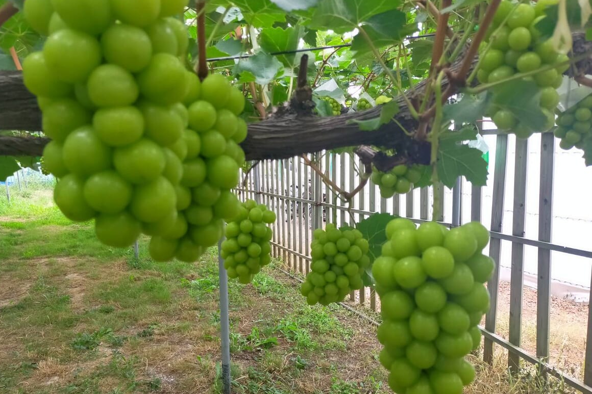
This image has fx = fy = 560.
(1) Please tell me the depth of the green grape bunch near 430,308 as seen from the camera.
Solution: about 550 millimeters
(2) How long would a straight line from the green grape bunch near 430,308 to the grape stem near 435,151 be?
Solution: about 171 millimeters
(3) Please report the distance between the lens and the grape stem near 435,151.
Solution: about 603 millimeters
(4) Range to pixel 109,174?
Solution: about 416 millimeters
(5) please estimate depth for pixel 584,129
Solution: about 772 millimeters
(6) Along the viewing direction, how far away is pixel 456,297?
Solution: about 564 millimeters
